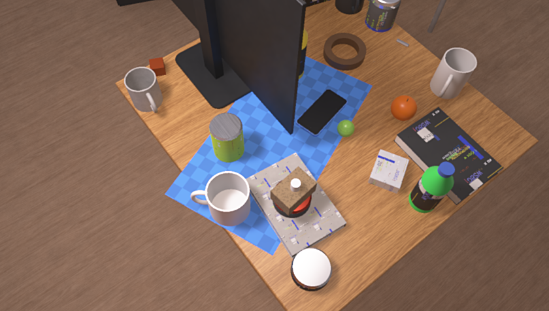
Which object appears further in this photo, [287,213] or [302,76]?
[302,76]

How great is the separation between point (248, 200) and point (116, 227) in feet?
3.695

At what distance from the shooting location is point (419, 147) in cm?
106.7

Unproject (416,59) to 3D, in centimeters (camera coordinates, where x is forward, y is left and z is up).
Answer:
(123.6, -39.2, 26.4)

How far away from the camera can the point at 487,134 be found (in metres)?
1.122

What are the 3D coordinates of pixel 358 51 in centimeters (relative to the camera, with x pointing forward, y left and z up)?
(122.8, -23.0, 28.6)

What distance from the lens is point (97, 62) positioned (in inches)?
90.74

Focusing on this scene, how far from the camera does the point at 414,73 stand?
1.213 meters

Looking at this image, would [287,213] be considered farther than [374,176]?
No

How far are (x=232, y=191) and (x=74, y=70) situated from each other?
163.5 centimetres

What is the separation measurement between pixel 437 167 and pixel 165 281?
124.4 centimetres

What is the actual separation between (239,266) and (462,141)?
105.7cm

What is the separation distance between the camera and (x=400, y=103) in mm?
1095

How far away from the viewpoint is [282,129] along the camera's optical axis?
1.118m

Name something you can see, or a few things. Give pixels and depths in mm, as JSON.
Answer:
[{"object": "can", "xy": [227, 137], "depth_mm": 975}, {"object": "cap", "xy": [295, 185], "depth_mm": 908}, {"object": "phone", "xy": [321, 112], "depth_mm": 1135}, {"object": "mug", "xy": [142, 82], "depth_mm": 1144}]

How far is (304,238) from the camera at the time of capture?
957 mm

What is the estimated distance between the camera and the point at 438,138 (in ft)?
3.541
